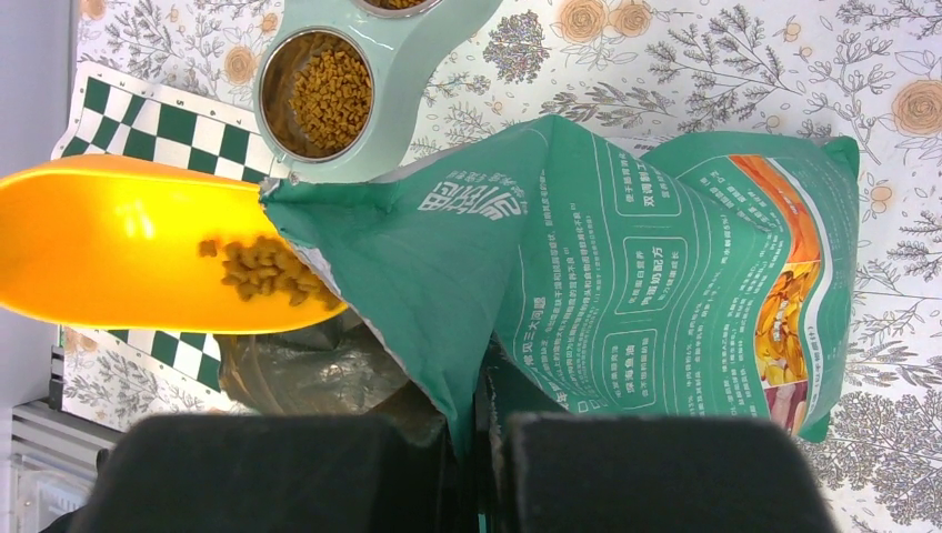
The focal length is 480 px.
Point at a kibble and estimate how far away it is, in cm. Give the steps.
Position in the image: (263, 269)
Edge pixels: (269, 295), (274, 240)
Apparent size = √((274 − 269)² + (295 − 240)²) = 55 px
Real size ≈ 2.0 cm
Distance from the camera = focal length × real size / apparent size = 480 × 2.0 / 55 = 17.5 cm
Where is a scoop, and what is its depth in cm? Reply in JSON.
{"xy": [109, 217], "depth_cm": 16.7}
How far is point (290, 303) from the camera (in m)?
0.171
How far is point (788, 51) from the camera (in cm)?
36.8
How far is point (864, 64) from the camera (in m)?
0.355
